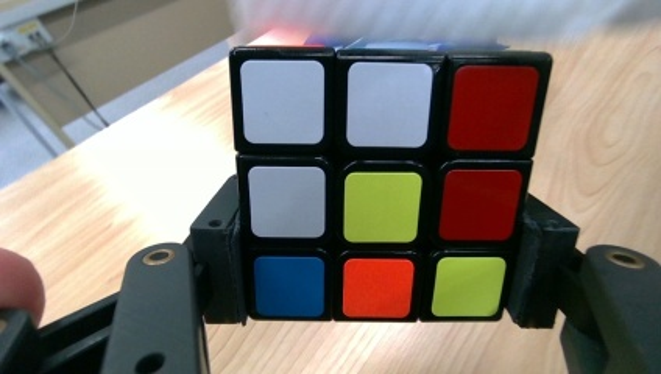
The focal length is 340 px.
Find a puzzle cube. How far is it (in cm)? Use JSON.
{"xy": [387, 183], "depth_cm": 7.5}
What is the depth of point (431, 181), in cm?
7.4
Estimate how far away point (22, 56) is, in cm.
111.6
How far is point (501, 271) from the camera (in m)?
0.080
